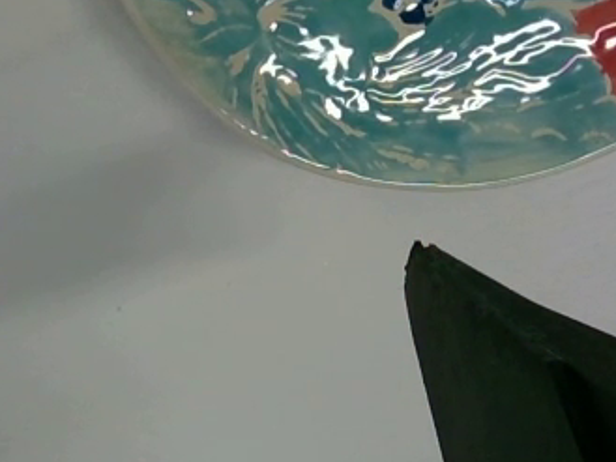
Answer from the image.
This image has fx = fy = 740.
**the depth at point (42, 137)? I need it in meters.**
0.230 m

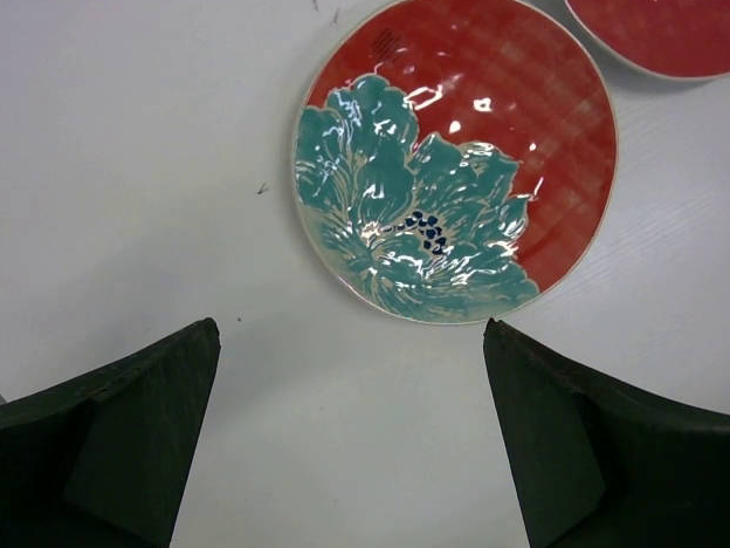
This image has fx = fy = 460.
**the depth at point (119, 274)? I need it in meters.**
0.330 m

